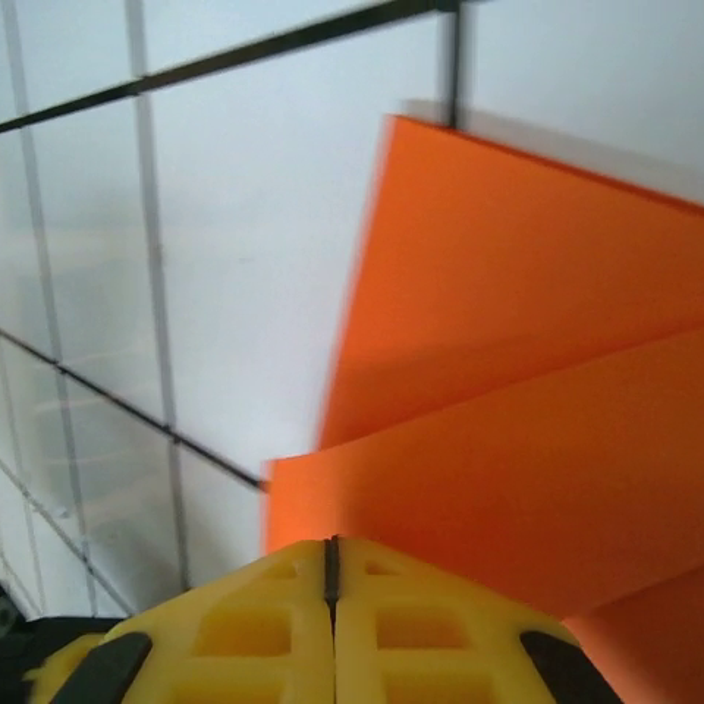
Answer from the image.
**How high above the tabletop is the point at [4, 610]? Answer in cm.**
It's 4.8 cm up.

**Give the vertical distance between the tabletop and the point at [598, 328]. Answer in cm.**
Its height is 0.0 cm.

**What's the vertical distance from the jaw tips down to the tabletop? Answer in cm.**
I'd estimate 2.3 cm.

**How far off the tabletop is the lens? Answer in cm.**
It's 7.8 cm up.

